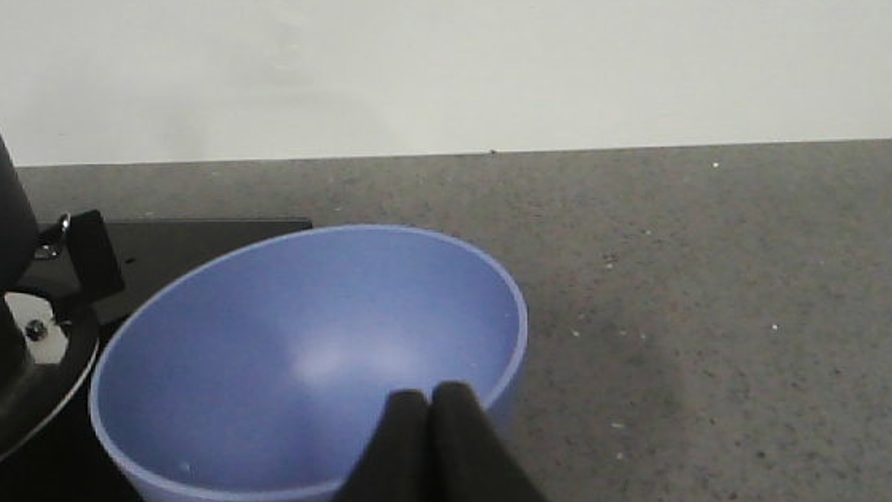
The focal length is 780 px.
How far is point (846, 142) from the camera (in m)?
0.504
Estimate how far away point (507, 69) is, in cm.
53.7
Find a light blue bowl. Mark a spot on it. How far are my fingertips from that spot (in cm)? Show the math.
Where the fingertips would meet: pixel (439, 444), depth ≈ 11.7 cm
Light blue bowl: pixel (239, 392), depth ≈ 31.9 cm
Forward = object depth - fingertip depth = 31.9 - 11.7 = 20.2 cm
Right of the fingertips ≈ -8.0 cm
Down from the fingertips ≈ 3.4 cm
Straight-line distance = √(forward² + right² + down²) = √(20.2² + (-8.0)² + 3.4²) = 22.0 cm
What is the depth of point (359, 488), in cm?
8.4
